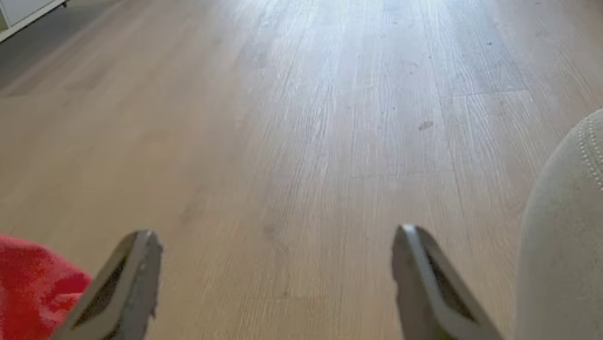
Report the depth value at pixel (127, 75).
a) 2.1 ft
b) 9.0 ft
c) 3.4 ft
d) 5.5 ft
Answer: d
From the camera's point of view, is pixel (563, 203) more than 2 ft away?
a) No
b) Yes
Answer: a
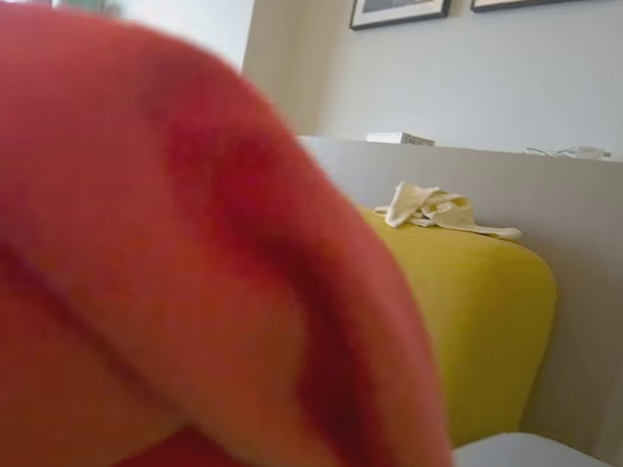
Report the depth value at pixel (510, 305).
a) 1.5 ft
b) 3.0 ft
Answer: b
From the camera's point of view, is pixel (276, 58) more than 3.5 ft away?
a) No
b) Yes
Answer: b
